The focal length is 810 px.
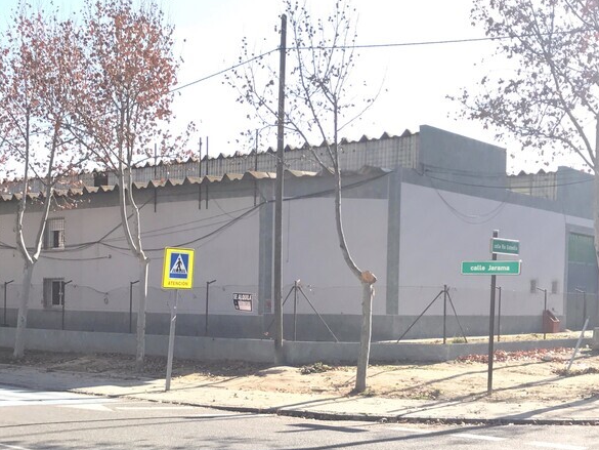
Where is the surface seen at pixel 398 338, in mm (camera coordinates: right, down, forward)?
(2793, 3197, 22836)

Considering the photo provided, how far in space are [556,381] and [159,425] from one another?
9685 mm

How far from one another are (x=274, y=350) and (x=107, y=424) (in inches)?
335

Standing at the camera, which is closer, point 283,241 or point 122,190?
point 122,190

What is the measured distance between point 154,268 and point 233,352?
7.48m

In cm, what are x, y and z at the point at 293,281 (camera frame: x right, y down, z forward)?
(-18, 166, 2382)

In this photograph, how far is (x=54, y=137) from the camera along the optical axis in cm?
2244

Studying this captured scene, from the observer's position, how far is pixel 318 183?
938 inches

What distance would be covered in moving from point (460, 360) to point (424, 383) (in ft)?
13.1

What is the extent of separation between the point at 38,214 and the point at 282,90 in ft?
51.7

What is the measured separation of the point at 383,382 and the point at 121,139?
844 centimetres

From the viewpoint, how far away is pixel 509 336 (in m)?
26.0

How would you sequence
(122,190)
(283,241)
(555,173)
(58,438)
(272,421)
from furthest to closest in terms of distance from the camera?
(555,173)
(283,241)
(122,190)
(272,421)
(58,438)

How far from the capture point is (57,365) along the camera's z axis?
2196cm

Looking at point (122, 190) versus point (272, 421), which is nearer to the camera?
point (272, 421)

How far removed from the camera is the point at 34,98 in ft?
72.0

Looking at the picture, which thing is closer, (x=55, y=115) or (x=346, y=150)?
(x=55, y=115)

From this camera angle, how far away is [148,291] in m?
26.6

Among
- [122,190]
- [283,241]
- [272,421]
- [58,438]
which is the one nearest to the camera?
[58,438]

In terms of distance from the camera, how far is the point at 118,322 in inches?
1053

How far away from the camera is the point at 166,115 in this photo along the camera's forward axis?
66.8 ft

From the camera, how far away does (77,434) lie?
35.8 feet

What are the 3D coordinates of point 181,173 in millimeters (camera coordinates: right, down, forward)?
(-4849, -2108, 33065)
